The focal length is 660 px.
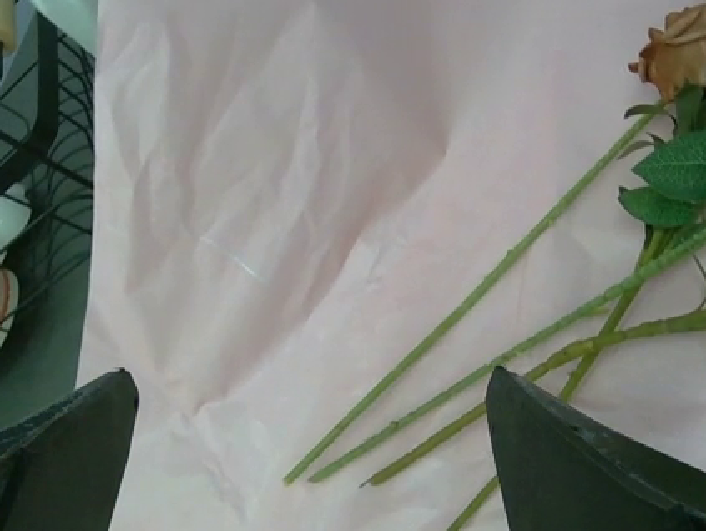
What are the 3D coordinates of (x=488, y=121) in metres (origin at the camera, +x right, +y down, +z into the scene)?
(0.083, -0.088, 0.408)

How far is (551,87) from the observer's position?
39.5 centimetres

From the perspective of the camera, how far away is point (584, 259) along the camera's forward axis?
346 millimetres

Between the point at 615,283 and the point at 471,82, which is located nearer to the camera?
the point at 615,283

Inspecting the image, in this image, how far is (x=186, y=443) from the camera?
406 millimetres

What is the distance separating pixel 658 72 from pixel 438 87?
13.8 cm

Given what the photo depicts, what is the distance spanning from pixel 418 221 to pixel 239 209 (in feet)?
0.358

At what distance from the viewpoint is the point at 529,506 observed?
0.119 meters

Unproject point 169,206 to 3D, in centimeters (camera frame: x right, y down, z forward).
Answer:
(-10.8, -3.5, 38.4)

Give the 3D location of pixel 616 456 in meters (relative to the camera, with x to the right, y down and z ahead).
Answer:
(0.039, 0.028, 0.096)

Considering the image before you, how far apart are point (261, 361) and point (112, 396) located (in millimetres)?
285

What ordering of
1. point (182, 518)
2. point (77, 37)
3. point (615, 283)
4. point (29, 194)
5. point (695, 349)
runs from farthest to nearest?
point (29, 194)
point (182, 518)
point (77, 37)
point (615, 283)
point (695, 349)

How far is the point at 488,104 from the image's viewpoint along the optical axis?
41.2 cm

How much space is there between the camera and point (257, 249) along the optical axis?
39.7 cm

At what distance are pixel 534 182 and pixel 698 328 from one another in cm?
12.5

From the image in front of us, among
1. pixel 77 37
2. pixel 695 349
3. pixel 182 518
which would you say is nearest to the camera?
pixel 695 349

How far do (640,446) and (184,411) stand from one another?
0.349 metres

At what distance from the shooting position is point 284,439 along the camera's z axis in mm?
392

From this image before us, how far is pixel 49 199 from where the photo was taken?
625 mm

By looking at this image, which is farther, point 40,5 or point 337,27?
point 337,27

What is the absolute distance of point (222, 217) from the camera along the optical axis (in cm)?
39.1

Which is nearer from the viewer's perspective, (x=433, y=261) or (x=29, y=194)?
(x=433, y=261)

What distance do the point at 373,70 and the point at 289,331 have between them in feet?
0.546
